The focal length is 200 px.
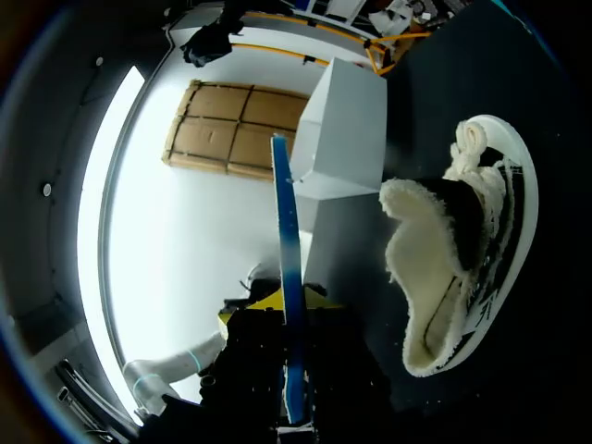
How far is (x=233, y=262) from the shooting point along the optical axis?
146.9 cm

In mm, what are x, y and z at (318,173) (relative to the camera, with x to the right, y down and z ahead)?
(38, -80, 330)

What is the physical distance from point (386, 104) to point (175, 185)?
1570 mm

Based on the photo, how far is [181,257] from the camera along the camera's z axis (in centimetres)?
138.3

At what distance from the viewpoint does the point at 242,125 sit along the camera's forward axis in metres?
1.364

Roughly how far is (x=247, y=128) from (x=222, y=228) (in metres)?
0.808

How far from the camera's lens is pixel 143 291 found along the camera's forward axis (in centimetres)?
129.1

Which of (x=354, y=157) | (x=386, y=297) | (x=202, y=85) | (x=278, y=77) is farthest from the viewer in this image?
(x=278, y=77)

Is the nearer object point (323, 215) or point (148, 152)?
point (323, 215)

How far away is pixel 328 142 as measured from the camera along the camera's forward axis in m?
0.324

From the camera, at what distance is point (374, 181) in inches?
13.72

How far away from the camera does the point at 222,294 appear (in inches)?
57.12

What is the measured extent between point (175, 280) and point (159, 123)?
142.1 cm

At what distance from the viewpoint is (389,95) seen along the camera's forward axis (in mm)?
339

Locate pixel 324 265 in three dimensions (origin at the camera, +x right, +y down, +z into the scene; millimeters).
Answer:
(81, 135, 564)

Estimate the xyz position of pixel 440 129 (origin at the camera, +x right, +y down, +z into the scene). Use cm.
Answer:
(20.7, -12.9, 20.3)

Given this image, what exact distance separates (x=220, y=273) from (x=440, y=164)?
61.51 inches

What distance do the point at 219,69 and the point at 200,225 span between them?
1.522 metres

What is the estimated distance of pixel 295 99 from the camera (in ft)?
4.641

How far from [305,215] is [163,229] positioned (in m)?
1.190

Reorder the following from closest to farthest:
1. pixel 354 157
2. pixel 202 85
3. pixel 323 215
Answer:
pixel 354 157
pixel 323 215
pixel 202 85

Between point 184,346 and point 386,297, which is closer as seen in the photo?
point 386,297

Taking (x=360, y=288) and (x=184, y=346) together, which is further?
(x=184, y=346)
